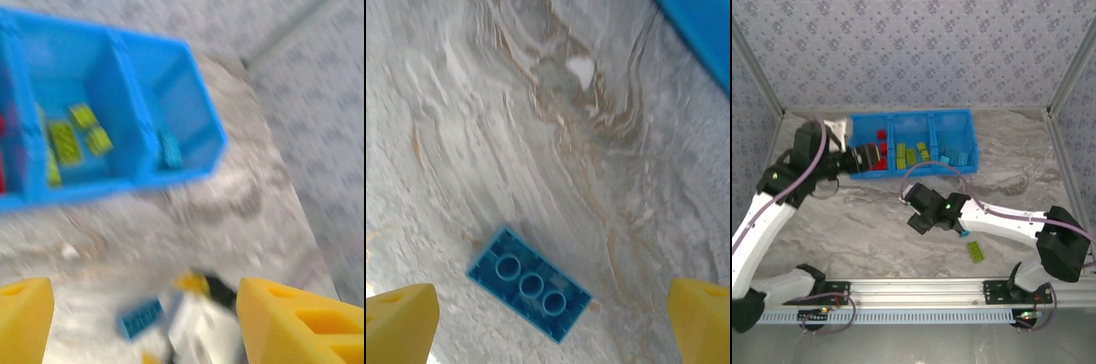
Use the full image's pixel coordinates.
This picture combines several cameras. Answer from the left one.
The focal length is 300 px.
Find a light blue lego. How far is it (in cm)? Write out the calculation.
Location: (141, 319)
Opposite edges: (120, 331), (161, 304)
Size in the image = √((161 − 120)² + (331 − 304)²) = 49 px
True size ≈ 6.7 cm
Depth = focal length × true size ÷ size in the image = 300 × 6.7 ÷ 49 = 41.0 cm
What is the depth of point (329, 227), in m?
0.742
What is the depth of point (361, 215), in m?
0.683
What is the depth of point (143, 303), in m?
0.432
